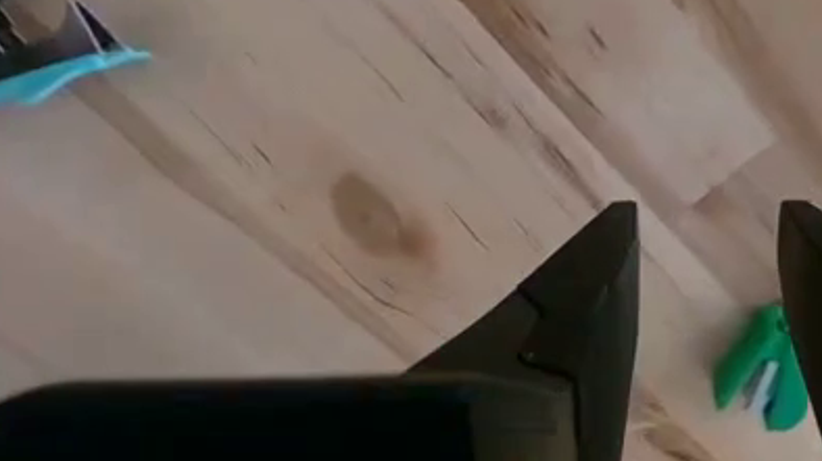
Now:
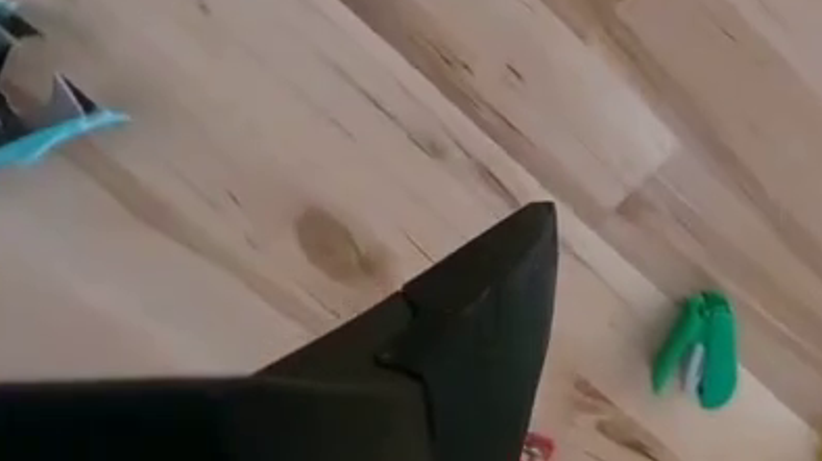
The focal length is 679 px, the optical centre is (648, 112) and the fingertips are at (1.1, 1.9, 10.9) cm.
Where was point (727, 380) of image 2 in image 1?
[799, 404]
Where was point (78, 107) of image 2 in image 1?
[94, 41]
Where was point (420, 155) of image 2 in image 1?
[478, 123]
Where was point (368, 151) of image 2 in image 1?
[419, 114]
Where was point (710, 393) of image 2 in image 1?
[778, 415]
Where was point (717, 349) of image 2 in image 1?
[791, 368]
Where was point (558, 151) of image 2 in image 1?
[635, 132]
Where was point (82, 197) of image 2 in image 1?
[93, 140]
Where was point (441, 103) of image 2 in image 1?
[507, 65]
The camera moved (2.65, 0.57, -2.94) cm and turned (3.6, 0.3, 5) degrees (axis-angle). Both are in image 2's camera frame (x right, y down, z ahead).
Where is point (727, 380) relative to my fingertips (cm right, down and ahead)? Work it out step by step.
In image 1: (799, 404)
Lens distortion: small
With the camera's turn undone = (799, 404) rotated by (-3.6, -0.3, -5) degrees = (827, 441)
Shift in x = 827 - 727 = 100 px
Pixels from centre = 827 - 648 = 179 px
Depth = (focal length * move right - pixels from centre * move ahead) / shift = (679 * 2.65 - 179 * (-2.94)) / 100 = (1799.35 - (-526.26)) / 100 = 2325.61 / 100 = 23.3 cm
Right of the camera = (x - centre x) * depth / focal length = (727 - 648) * 23.3 / 679 = 2.7 cm
Down from the camera = (y - centre y) * depth / focal length = (380 - 112) * 23.3 / 679 = 9.2 cm
From the fingertips = (right, down, depth) - fingertips = (2.7, 9.2, 23.3) - (1.1, 1.9, 10.9) = (1.6, 7.3, 12.4) cm
Between the fingers? no
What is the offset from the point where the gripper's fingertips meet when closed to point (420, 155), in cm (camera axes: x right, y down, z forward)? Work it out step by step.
In image 1: (478, 123)
Lens distortion: small
With the camera's turn undone = (478, 123) rotated by (-3.6, -0.3, -5) degrees = (477, 181)
Shift in x = 477 - 420 = 57 px
Pixels from centre = 477 - 648 = -171 px
Depth = (focal length * move right - pixels from centre * move ahead) / shift = (679 * 2.65 - (-171) * (-2.94)) / 57 = (1799.35 - 502.74) / 57 = 1296.61 / 57 = 22.7 cm
Right of the camera = (x - centre x) * depth / focal length = (420 - 648) * 22.7 / 679 = -7.6 cm
Down from the camera = (y - centre y) * depth / focal length = (155 - 112) * 22.7 / 679 = 1.4 cm
From the fingertips = (right, down, depth) - fingertips = (-7.6, 1.4, 22.7) - (1.1, 1.9, 10.9) = (-8.7, -0.5, 11.8) cm
Between the fingers? no
